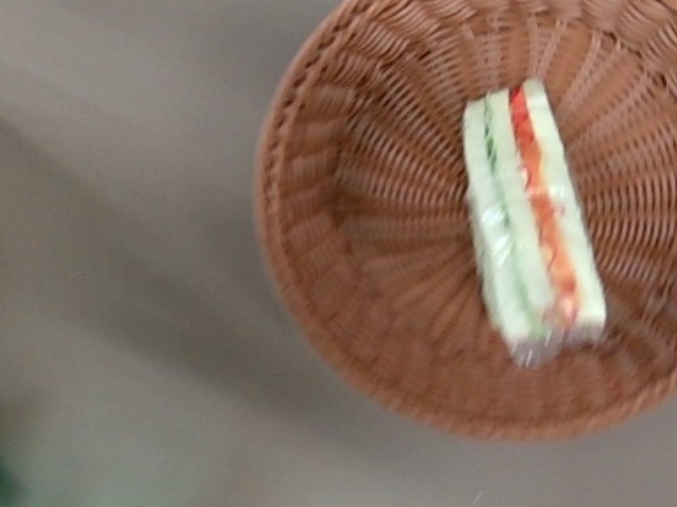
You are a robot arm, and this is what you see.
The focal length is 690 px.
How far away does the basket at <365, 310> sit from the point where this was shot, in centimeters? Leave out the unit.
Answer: 45.1
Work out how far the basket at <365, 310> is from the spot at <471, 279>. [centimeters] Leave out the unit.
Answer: 7.2
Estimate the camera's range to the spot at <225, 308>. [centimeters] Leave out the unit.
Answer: 50.8
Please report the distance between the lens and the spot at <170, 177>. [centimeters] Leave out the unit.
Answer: 47.9
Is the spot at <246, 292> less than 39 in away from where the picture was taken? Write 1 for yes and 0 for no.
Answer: 1
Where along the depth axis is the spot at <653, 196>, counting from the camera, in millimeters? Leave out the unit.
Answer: 395
